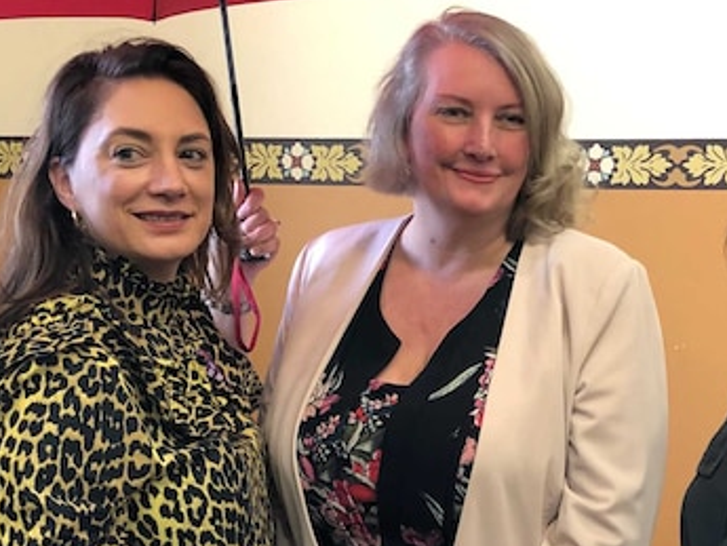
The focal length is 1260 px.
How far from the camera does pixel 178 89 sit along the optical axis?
4.86 ft

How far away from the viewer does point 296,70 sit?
3.00m

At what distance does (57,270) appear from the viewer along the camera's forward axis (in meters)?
1.47

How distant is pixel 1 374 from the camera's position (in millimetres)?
1314

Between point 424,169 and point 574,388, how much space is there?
0.34 metres

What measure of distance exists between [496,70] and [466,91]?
0.05 meters

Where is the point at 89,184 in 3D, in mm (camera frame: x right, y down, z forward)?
(-304, -97, 1444)

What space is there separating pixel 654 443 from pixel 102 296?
2.17 ft

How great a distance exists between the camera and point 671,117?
2.64 meters

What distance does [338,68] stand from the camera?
296 centimetres

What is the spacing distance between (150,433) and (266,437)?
29 centimetres

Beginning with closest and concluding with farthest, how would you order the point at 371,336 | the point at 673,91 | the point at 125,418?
1. the point at 125,418
2. the point at 371,336
3. the point at 673,91

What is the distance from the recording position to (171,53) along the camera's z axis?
4.90 feet

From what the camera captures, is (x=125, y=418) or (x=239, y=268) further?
(x=239, y=268)

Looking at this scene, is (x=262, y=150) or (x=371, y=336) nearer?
(x=371, y=336)

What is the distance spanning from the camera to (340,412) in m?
1.54

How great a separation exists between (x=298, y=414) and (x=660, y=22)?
1.47m

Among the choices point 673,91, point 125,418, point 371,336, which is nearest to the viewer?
point 125,418

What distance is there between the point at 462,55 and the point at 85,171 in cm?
48

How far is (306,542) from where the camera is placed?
60.5 inches

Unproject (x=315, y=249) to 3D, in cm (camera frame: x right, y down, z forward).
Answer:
(-7, -3, 178)

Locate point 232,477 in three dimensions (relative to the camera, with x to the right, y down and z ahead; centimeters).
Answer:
(-14, 22, 138)
